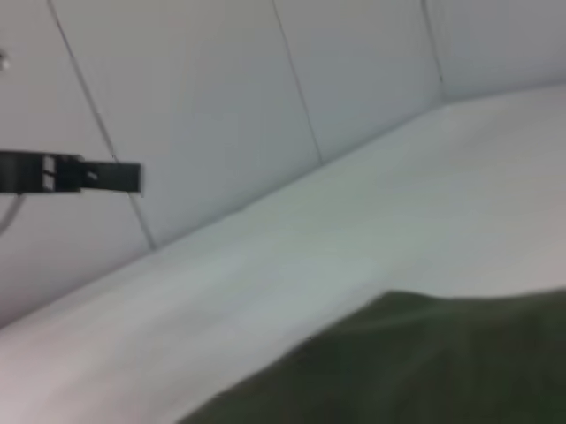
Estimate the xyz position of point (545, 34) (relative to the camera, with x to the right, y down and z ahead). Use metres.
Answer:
(0.483, -0.340, 1.016)

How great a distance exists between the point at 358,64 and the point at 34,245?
0.71 meters

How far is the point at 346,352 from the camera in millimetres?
382

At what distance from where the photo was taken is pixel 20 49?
2.456 feet

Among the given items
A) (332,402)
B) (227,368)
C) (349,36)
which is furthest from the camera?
(349,36)

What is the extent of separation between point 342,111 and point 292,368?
79.5 cm

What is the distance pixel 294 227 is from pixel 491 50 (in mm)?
668

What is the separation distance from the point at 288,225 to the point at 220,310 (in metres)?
0.23

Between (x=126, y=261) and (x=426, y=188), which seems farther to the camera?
(x=126, y=261)

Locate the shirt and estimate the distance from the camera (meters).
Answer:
(424, 362), 0.338 meters

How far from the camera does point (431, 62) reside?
123.8 centimetres

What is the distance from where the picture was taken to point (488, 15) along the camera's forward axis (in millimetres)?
1088

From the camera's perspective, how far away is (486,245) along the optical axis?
0.48m

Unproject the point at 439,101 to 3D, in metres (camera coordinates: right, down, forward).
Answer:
(0.355, -0.267, 1.266)

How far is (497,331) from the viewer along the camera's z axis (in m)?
0.34

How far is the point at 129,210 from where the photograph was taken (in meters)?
0.86

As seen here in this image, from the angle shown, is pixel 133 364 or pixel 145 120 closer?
pixel 133 364

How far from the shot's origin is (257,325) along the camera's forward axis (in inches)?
18.68
